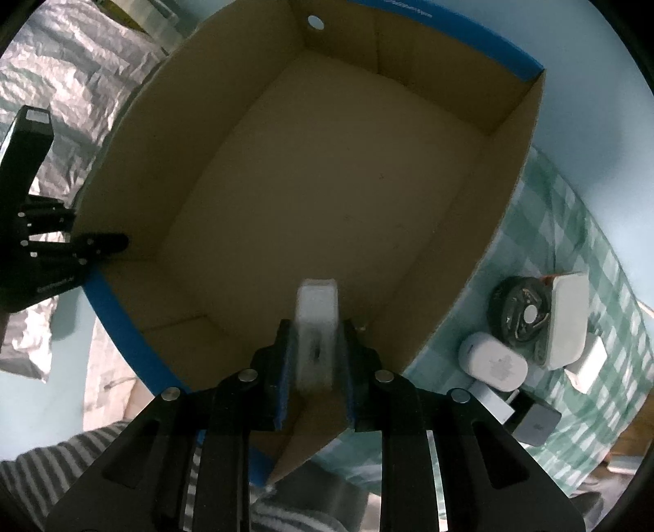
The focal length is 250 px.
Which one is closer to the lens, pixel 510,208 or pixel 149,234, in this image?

Pixel 510,208.

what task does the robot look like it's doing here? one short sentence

It seems to be moving small items from the checkered cloth into an open cardboard box.

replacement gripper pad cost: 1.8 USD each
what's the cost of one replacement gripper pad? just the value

1.8 USD

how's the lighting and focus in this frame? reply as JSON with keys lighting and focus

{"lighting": "dim inside the box, brighter around it", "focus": "mostly sharp, slightly soft on the object in the jaws"}

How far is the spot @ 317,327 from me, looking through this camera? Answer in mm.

116 mm.

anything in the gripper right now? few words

a small white block-like object

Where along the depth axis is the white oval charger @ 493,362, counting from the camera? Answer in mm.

161 mm.

